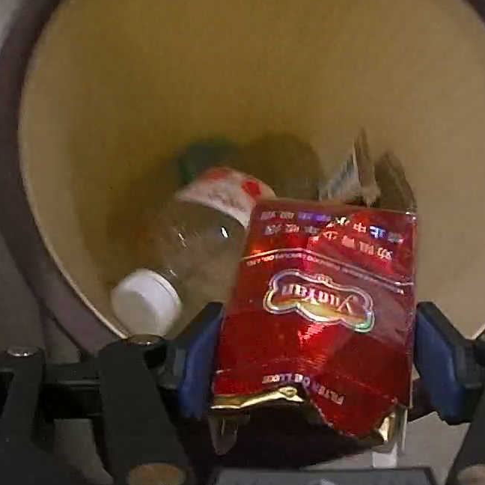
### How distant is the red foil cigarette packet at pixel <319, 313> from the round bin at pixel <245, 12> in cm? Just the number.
23.6

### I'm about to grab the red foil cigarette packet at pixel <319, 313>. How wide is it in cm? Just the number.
4.6

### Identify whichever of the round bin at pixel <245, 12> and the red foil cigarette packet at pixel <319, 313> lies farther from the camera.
round bin

